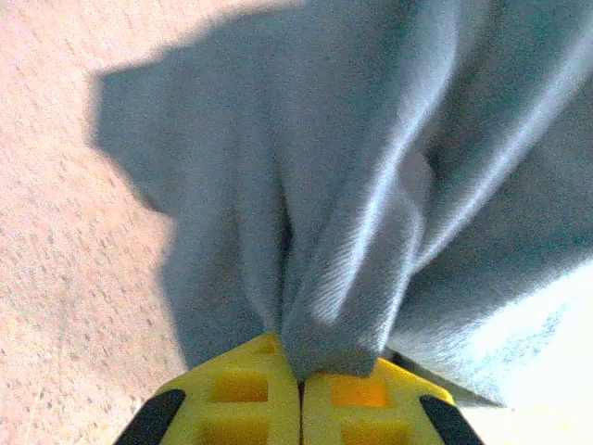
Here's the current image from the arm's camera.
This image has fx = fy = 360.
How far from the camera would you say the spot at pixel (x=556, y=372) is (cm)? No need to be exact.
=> 18
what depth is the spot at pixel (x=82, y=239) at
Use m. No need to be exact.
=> 0.23
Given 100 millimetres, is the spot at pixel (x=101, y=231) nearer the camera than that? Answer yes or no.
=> no
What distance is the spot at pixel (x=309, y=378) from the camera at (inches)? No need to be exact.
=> 3
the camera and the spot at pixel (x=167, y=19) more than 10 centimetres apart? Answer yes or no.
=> yes
